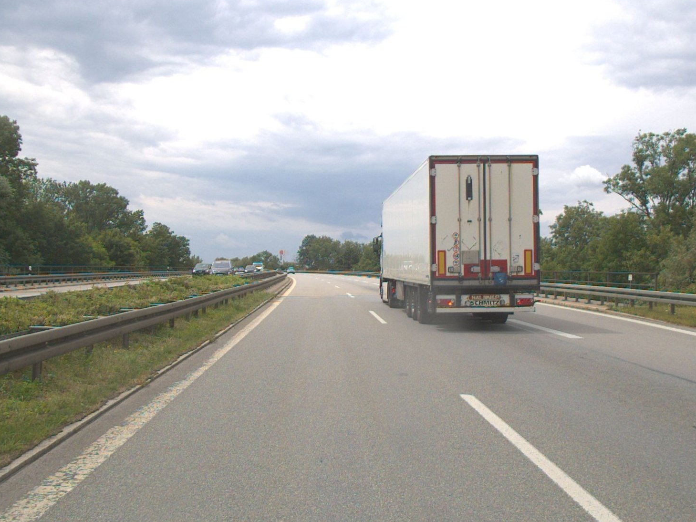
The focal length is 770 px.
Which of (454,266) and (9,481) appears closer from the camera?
(9,481)

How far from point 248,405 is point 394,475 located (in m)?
3.36

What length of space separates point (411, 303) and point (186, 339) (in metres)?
9.20

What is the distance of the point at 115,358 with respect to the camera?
1160cm

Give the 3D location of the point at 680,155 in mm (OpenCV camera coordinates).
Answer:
(29969, -9027, 69834)

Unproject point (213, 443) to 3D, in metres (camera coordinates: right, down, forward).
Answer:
(-1.21, 1.57, 6.95)

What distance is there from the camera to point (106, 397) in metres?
8.81

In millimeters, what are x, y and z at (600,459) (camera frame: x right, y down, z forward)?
(2115, 1587, 6483)

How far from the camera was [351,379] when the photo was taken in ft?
36.5

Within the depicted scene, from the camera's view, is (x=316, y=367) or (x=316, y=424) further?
(x=316, y=367)

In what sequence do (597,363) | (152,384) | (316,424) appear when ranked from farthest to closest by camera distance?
(597,363), (152,384), (316,424)

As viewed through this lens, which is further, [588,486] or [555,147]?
[555,147]

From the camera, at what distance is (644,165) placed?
78.7m

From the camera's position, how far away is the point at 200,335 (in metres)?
16.6

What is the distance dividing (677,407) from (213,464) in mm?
5549

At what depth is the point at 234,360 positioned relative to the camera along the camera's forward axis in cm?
1348

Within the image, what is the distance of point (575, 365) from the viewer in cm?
1263

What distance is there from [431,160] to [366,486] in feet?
40.4

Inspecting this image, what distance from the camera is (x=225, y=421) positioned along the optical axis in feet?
26.3

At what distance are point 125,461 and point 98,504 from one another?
4.02 ft

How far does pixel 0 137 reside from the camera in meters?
76.7

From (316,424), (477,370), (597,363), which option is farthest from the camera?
(597,363)

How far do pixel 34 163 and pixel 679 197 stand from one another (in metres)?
63.5
